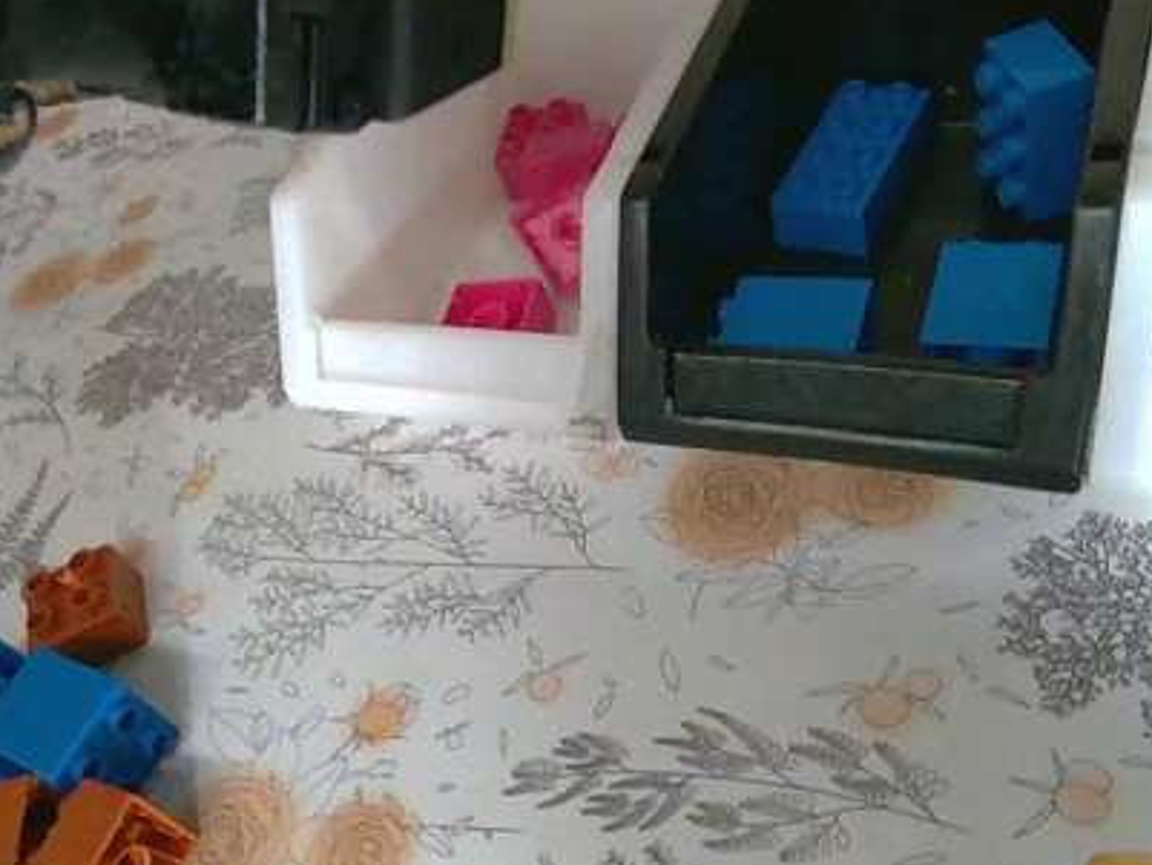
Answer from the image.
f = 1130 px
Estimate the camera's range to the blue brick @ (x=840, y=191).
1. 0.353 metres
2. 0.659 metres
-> 1
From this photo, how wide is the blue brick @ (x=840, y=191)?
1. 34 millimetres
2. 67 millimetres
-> 1
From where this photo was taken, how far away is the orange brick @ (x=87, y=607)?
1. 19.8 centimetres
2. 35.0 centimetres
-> 2
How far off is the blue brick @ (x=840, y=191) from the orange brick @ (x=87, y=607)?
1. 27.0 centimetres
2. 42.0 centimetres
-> 1
